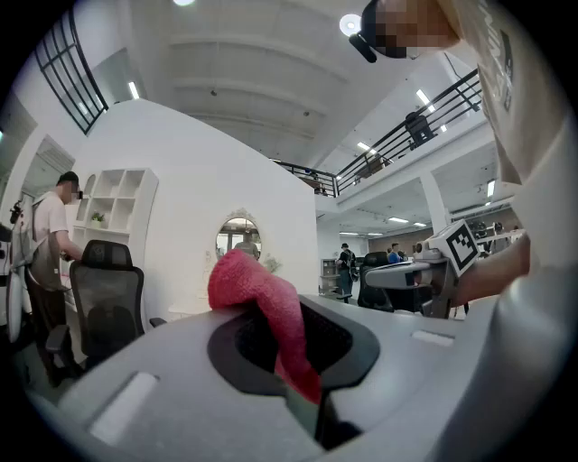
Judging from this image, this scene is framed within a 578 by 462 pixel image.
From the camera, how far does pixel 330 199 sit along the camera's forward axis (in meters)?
4.122

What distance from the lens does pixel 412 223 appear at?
16.223ft

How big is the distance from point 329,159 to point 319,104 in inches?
100.75

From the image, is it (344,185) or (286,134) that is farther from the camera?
(286,134)

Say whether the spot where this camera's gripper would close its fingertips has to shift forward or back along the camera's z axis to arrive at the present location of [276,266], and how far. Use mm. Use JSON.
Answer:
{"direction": "forward", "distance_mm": 1261}

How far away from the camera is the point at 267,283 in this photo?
72 millimetres

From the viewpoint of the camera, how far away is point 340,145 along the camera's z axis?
497.6 centimetres

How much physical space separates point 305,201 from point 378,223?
5244mm

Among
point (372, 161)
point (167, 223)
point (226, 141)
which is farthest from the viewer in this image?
point (372, 161)

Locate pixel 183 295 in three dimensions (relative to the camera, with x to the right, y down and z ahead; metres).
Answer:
(-1.022, 0.683, 1.061)

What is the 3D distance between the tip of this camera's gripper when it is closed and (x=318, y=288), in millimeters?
1695

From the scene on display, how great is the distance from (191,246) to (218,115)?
17.163ft

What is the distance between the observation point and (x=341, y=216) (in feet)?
15.321

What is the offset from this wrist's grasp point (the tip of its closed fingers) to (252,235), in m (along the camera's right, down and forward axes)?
(-0.394, 0.051, 1.349)

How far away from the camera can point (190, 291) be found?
1091 millimetres

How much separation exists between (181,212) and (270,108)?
4.699m

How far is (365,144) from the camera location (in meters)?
4.660

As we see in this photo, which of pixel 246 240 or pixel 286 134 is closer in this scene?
pixel 246 240

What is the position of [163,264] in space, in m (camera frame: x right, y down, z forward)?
(-1.241, 0.387, 1.058)

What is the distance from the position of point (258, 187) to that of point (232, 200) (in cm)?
35.7

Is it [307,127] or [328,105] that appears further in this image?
[307,127]

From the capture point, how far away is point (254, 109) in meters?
3.783

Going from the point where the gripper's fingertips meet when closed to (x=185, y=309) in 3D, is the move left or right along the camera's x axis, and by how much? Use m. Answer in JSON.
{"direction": "left", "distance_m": 0.724}

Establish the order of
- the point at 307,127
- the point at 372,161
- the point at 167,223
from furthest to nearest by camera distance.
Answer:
the point at 307,127 → the point at 372,161 → the point at 167,223

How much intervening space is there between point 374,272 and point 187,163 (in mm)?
1930

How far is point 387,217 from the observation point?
15.479ft

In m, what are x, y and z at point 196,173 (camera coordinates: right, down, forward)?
(-1.051, -0.610, 1.339)
